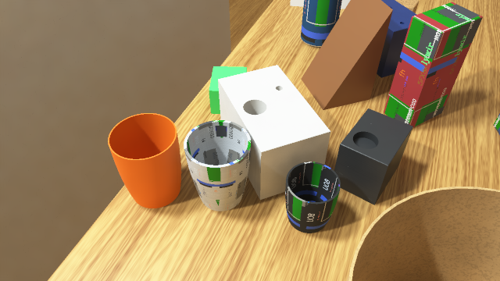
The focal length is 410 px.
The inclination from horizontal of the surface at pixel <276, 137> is 0 deg.
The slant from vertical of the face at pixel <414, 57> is 0 deg.
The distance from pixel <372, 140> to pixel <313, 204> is 10 centimetres.
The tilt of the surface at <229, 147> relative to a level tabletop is 84 deg.
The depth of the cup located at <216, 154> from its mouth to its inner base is 7 centimetres.
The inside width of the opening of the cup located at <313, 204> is 4 centimetres.
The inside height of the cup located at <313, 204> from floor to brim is 5 centimetres.
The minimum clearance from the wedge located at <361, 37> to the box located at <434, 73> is 3 centimetres.
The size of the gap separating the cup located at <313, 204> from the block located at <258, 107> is 1 centimetre.
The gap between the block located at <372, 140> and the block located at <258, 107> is 1 centimetre.
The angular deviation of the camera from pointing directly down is 45 deg.
